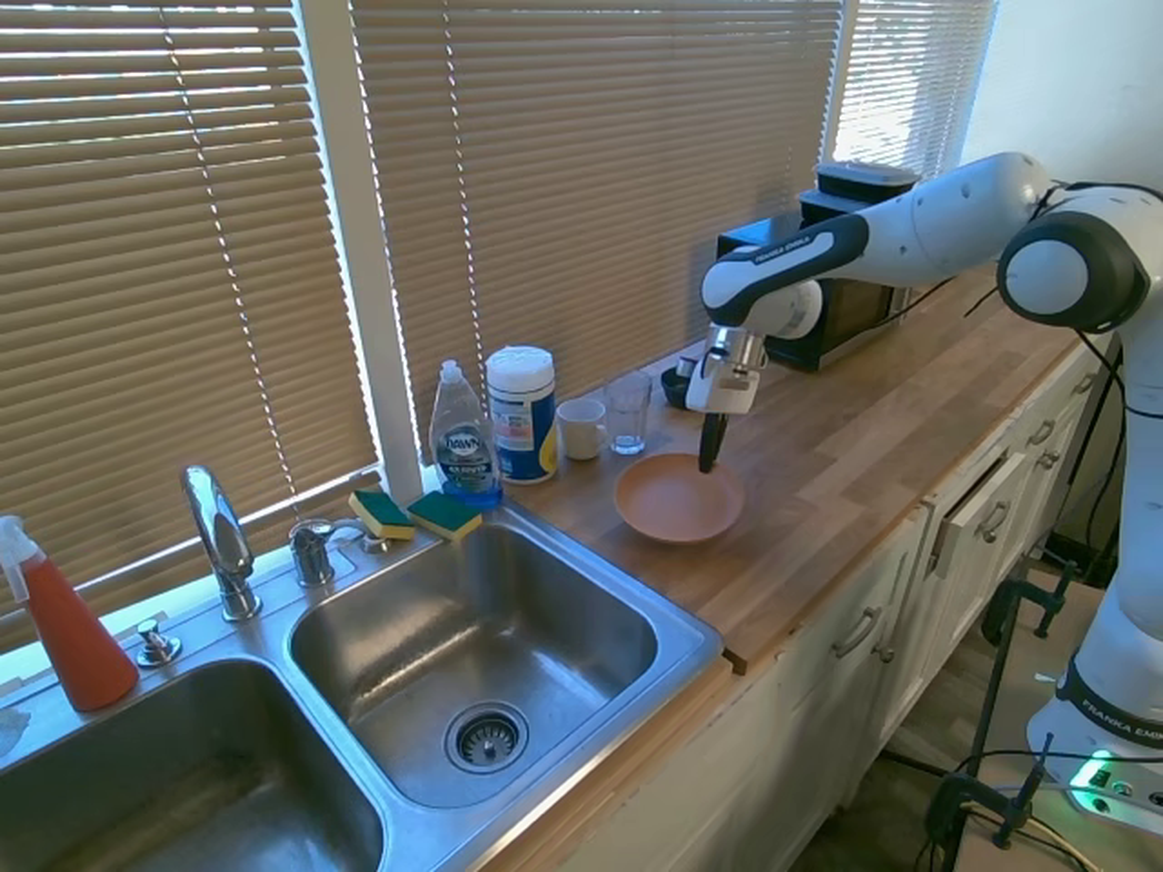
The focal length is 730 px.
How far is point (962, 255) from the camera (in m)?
0.780
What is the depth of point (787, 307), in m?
0.985
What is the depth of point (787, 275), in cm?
89.2
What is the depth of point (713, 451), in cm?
113.7
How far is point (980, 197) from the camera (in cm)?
73.8
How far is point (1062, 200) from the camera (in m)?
0.711
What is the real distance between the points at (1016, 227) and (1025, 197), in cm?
3.1
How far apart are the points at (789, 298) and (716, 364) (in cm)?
13.6
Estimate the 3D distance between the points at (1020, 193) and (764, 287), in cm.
29.0
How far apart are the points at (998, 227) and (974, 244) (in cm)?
2.8
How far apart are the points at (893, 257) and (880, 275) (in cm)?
3.0
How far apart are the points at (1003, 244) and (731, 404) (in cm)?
45.3
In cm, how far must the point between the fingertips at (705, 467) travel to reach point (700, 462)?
1.4
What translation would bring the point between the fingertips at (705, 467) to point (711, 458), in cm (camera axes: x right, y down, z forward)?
0.6, -1.5, -1.7
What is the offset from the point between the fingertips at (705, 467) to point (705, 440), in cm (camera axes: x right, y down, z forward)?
-0.3, -4.3, -1.8
